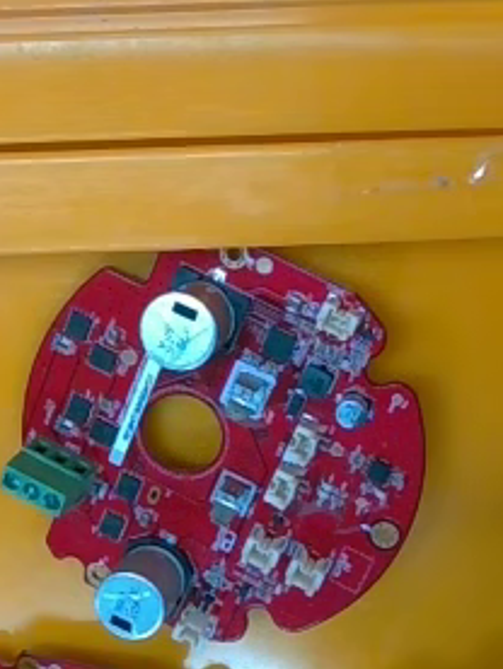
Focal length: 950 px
The distance between the lens and the spot at (216, 141) is 13.9 cm.
For the spot at (366, 416) versus the spot at (112, 61), closer to the camera is the spot at (112, 61).
Out of the spot at (165, 592) and the spot at (64, 143), the one further from the camera is the spot at (165, 592).
